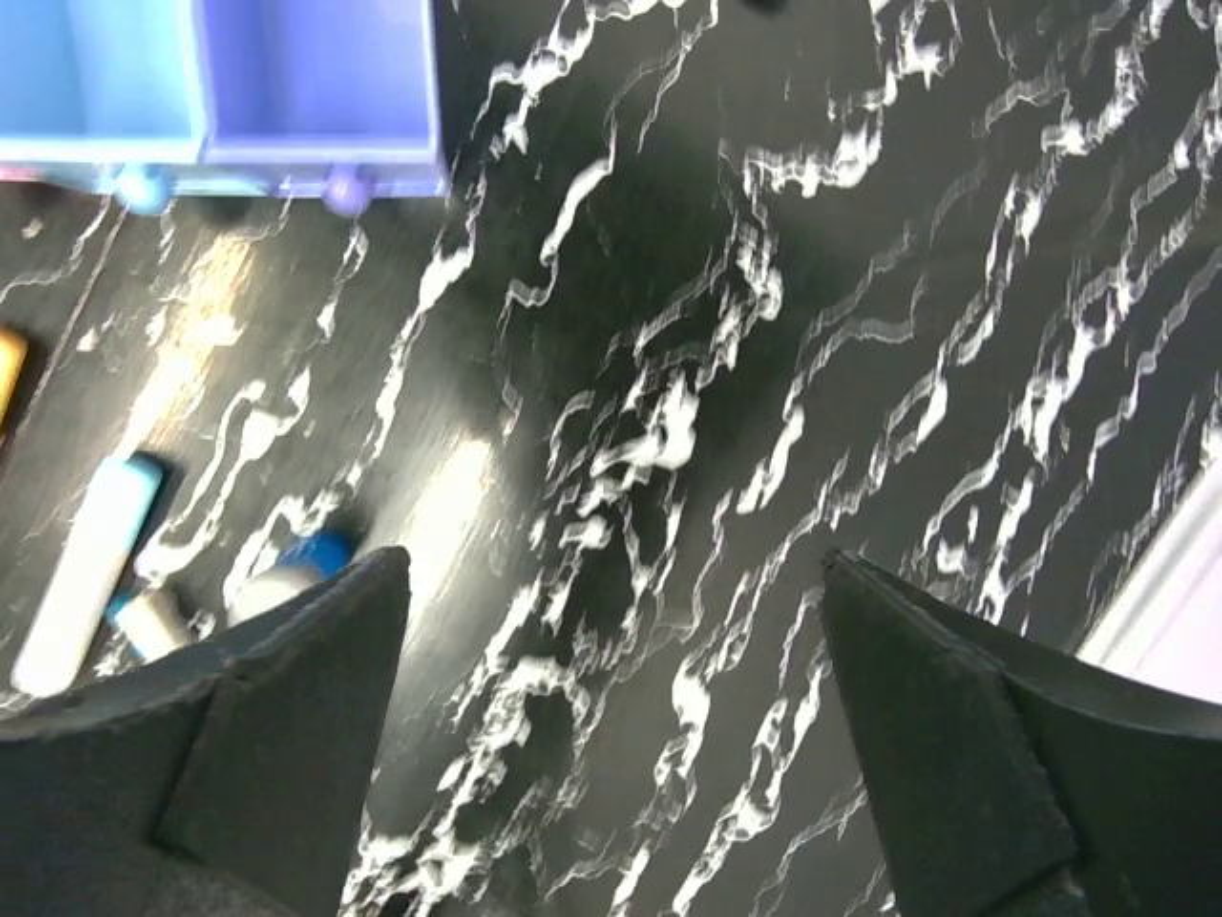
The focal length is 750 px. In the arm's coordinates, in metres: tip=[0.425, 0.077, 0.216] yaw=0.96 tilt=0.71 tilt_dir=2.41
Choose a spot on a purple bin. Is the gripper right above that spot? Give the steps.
Purple bin: at (319, 86)
Spot straight below the gripper: (567, 436)
Offset right in the picture ≈ -0.099 m
Offset up in the picture ≈ 0.149 m
Picture right, in the arm's axes = (cos(yaw), sin(yaw)) = (cos(0.96), sin(0.96)) = (0.574, 0.819)
Picture up, in the arm's axes = (-sin(yaw), cos(yaw)) = (-0.819, 0.574)
Move = offset right · picture right + offset up · picture up = -0.099 · (0.574, 0.819) + 0.149 · (-0.819, 0.574) = (-0.179, 0.004) m
New position = tip + move = (0.425, 0.077) + (-0.179, 0.004) = (0.246, 0.081) m
Distance to move = √((-0.179)² + 0.004²) = 0.179 m
Lined up (within 0.02 m)? 0.179 ≥ 0.02, so no
